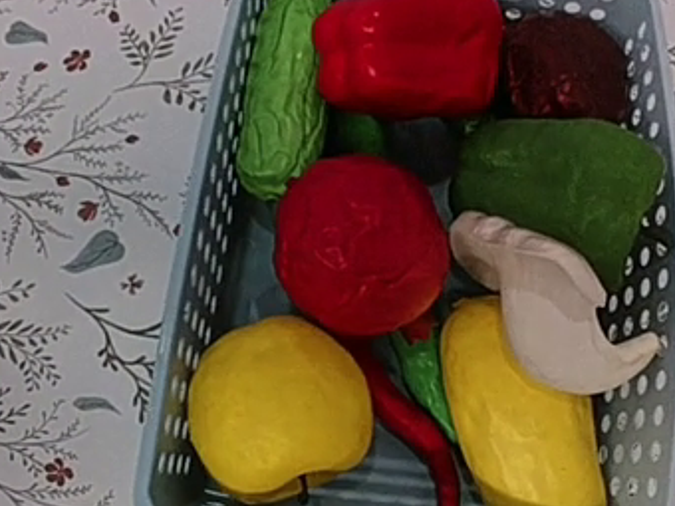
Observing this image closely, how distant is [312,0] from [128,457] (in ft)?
0.780

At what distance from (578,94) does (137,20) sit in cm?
25.4

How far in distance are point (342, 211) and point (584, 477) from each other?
0.152 m

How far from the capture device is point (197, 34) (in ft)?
1.252

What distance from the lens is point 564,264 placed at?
0.228m

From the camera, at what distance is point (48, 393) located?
0.311m

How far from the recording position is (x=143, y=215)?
0.344m

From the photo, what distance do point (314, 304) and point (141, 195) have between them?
0.137 meters

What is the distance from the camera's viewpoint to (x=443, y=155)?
0.359 meters

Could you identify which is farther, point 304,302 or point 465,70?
point 465,70

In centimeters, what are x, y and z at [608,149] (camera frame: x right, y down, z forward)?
(11.0, -4.3, 25.9)

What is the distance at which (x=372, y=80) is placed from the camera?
0.275 m

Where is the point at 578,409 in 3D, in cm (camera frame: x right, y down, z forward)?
(10.4, 6.4, 27.3)

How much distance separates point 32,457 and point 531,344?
0.240 meters

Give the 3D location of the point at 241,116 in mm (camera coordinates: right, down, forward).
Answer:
(-44, -64, 311)

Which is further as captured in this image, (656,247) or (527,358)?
(656,247)

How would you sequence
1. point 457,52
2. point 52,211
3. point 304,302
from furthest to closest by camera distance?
point 52,211 → point 457,52 → point 304,302

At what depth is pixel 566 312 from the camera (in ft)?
0.820

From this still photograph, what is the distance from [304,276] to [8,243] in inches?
7.13

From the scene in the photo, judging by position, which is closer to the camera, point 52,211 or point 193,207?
point 193,207

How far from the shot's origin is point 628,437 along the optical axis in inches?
10.92

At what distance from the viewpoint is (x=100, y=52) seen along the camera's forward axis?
1.231 ft

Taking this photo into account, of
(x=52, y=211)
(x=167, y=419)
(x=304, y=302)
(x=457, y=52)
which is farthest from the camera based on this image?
(x=52, y=211)
